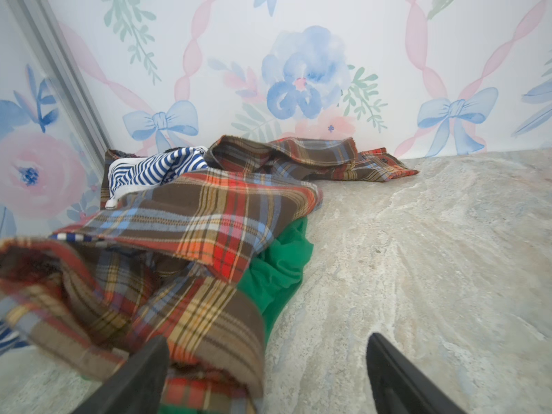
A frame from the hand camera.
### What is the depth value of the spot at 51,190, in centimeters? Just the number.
34.8

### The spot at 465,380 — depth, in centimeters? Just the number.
18.9

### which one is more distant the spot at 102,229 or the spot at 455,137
spot at 455,137

